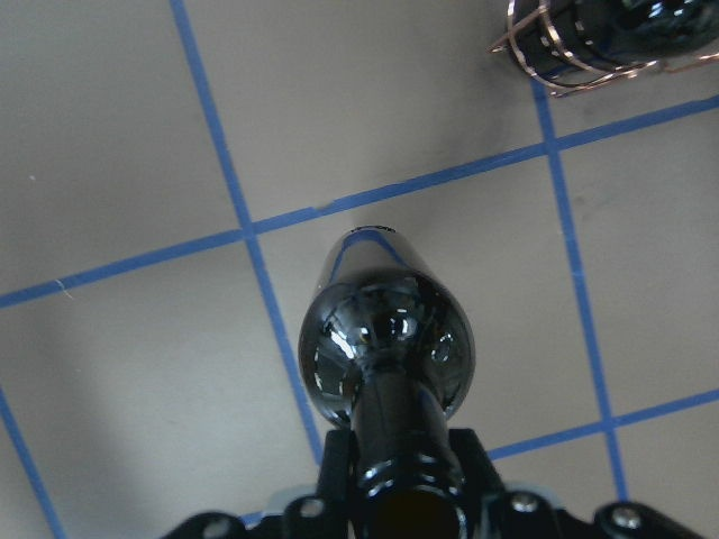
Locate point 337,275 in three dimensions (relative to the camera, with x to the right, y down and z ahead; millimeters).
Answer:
(-12, 3, 250)

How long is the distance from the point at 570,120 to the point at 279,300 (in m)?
0.267

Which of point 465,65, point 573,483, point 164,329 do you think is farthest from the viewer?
point 573,483

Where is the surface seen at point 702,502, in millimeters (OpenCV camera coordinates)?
(306, 209, 465)

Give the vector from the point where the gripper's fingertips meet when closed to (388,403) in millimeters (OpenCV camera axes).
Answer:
(-3, -15, 5)

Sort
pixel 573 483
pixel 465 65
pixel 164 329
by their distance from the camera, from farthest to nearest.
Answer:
pixel 573 483, pixel 164 329, pixel 465 65

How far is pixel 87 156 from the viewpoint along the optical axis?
1.305 feet

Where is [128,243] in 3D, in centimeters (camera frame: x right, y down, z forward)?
(-18.3, -2.1, 41.1)

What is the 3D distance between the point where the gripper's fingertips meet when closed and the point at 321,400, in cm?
6.1

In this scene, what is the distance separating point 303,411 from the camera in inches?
17.33

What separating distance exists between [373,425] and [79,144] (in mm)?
354

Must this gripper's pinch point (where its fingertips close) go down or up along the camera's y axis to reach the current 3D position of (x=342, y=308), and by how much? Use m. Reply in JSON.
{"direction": "up", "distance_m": 0.041}

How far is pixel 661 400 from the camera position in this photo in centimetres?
44.6

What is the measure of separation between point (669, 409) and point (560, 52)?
0.324m

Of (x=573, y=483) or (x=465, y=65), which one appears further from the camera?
(x=573, y=483)

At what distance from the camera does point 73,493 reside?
1.471 feet

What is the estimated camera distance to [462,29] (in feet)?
1.273

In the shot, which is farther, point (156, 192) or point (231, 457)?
point (231, 457)

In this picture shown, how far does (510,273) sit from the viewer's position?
42.3 cm

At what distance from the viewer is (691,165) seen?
0.411m

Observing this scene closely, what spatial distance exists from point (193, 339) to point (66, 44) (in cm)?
24.1

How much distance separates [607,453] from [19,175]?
1.746 feet

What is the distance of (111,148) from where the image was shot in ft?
1.303

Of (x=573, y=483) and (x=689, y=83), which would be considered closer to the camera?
(x=689, y=83)

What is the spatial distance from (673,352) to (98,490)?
50.4 centimetres

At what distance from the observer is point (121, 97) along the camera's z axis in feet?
1.281

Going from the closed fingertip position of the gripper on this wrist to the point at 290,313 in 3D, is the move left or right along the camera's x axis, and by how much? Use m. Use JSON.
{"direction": "left", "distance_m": 0.070}
